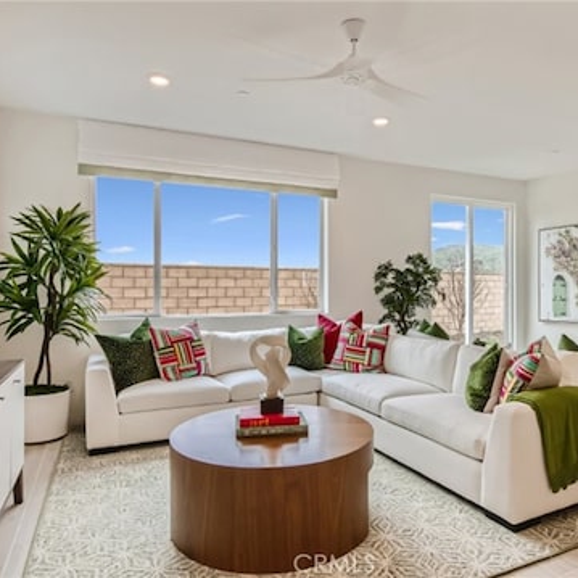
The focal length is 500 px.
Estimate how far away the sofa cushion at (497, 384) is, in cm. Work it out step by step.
Endpoints: (509, 350), (489, 412)
Actual size ≈ 38.6 cm
Size in pixels = √((509 − 489)² + (412 − 350)²) = 65 px
Depth = focal length × actual size ÷ size in pixels = 500 × 38.6 ÷ 65 = 296.9 cm
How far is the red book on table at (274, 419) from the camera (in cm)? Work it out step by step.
Endpoints: (236, 419), (302, 417)
Actual size ≈ 33.7 cm
Size in pixels = √((302 − 236)² + (419 − 417)²) = 66 px
Depth = focal length × actual size ÷ size in pixels = 500 × 33.7 ÷ 66 = 255.3 cm
